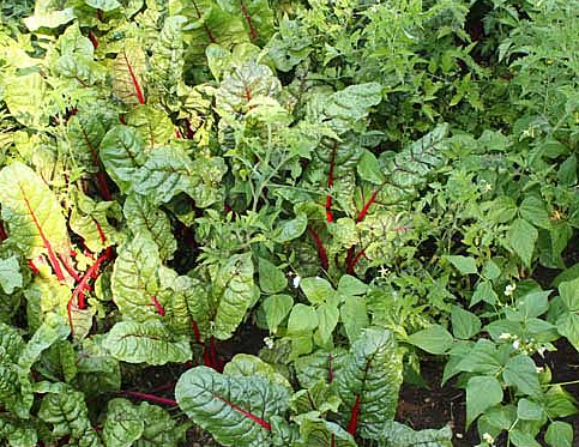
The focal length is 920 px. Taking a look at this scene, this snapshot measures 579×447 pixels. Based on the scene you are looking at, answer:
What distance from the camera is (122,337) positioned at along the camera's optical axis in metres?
2.56

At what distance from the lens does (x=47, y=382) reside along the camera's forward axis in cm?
257

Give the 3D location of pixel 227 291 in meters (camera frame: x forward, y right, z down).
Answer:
(2.62, -0.17, 0.19)

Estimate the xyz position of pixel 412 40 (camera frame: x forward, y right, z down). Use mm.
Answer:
(2693, 366, -545)

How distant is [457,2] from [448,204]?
63 centimetres

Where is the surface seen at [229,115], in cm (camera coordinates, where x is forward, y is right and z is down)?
(271, -17, -32)

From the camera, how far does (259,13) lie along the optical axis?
3.14 meters

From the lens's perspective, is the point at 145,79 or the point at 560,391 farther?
the point at 145,79

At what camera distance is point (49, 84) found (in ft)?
10.1

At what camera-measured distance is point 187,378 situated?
2361 mm

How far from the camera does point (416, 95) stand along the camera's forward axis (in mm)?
2805

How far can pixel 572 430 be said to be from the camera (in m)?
2.34

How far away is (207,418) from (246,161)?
2.39 ft

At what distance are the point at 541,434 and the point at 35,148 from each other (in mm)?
1746

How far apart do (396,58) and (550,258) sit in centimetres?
76

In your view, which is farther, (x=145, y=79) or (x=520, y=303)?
(x=145, y=79)

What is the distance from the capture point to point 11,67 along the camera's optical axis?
312cm

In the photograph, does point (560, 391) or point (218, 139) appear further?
point (218, 139)

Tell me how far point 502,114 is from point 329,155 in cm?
61

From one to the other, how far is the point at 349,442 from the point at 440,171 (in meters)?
0.84

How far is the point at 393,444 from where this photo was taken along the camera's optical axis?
93.0 inches
